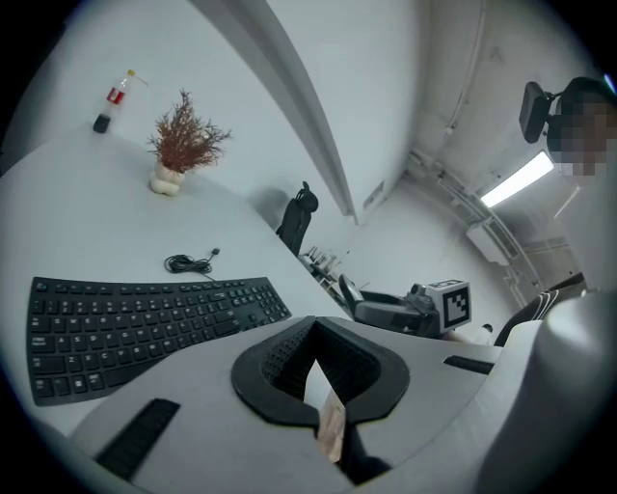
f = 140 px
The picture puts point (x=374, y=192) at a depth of 2270 mm.
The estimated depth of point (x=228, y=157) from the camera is 668 mm.
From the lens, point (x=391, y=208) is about 2875 mm away.
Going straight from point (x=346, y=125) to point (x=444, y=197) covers 2997 mm.
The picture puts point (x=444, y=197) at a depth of 2374 mm.
